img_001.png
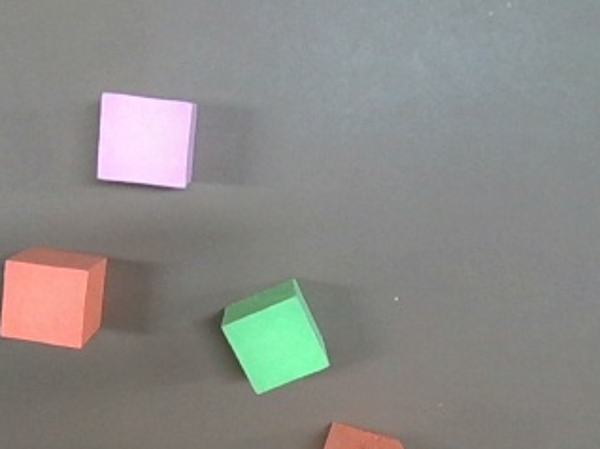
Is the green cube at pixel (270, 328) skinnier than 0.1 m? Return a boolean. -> True
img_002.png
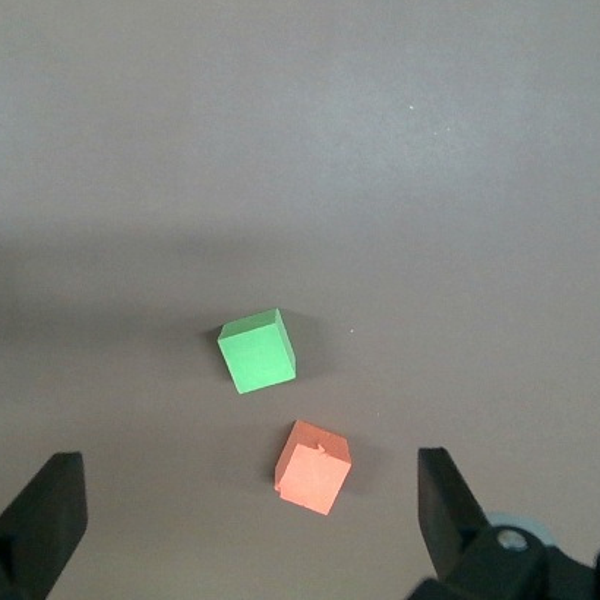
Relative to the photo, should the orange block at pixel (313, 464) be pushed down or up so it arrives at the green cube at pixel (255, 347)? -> up
